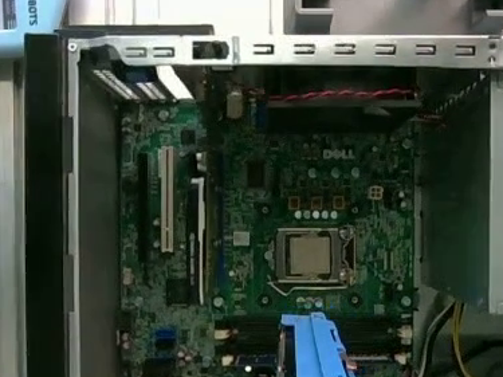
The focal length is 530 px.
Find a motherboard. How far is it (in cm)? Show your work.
Position in the image: (252, 223)
Edge pixels: (121, 247), (412, 249)
Apparent size = sqrt((412 - 121)^2 + (249 - 247)^2) = 291 px
Real size: about 24.1 cm
Distance from the camera = focal length * real size / apparent size = 530 * 24.1 / 291 = 43.9 cm
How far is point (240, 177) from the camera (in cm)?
44.1
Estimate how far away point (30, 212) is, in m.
0.284
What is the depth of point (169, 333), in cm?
43.4
